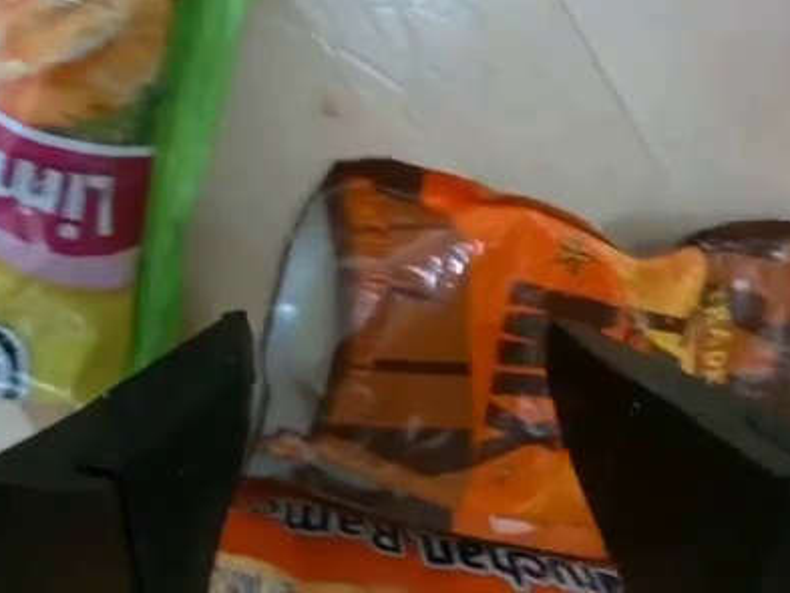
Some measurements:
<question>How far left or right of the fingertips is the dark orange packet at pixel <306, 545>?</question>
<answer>Left: 0.017m</answer>
